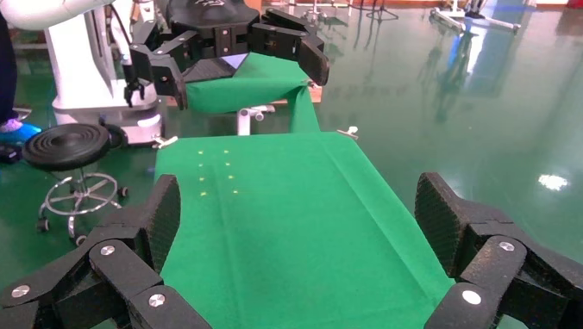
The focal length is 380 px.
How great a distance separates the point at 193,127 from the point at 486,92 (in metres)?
2.198

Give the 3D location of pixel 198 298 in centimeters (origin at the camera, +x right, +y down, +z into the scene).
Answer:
(-15.8, 22.8, 63.3)

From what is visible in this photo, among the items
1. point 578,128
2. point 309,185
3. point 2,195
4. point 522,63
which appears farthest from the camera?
point 522,63

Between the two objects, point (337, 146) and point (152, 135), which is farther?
point (152, 135)

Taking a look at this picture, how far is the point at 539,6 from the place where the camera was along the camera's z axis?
523.0 cm

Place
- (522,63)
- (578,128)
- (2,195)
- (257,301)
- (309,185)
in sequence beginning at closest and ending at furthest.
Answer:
(257,301)
(309,185)
(2,195)
(578,128)
(522,63)

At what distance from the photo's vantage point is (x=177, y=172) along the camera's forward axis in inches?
36.33

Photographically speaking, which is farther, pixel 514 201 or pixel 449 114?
pixel 449 114

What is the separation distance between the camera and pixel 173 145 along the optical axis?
1.026m

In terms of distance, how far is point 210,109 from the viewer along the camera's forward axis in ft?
4.900

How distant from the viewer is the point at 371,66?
129.99 inches

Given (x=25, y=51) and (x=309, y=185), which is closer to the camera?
(x=309, y=185)

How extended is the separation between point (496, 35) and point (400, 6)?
1389mm

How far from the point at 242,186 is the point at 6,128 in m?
1.676

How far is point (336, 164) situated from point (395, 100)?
194.0cm

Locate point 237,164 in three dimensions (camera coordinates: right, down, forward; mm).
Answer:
(-141, 1, 973)

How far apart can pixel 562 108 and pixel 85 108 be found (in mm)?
3072

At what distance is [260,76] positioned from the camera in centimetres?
152.2

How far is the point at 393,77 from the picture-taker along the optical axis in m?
3.114

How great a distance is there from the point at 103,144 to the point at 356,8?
14.749 ft

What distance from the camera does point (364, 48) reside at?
3705mm

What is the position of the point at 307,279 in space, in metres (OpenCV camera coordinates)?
(0.028, 0.207, 0.680)

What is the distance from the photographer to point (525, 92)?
2911mm
